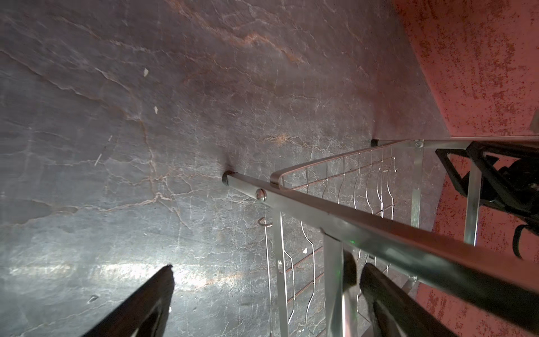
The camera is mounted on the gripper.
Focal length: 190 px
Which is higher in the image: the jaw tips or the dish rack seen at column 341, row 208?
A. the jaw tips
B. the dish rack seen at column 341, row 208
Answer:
B. the dish rack seen at column 341, row 208
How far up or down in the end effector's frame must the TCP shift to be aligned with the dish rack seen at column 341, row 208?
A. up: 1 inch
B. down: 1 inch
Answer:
A. up: 1 inch
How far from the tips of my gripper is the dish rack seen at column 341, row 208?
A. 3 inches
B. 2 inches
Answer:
B. 2 inches
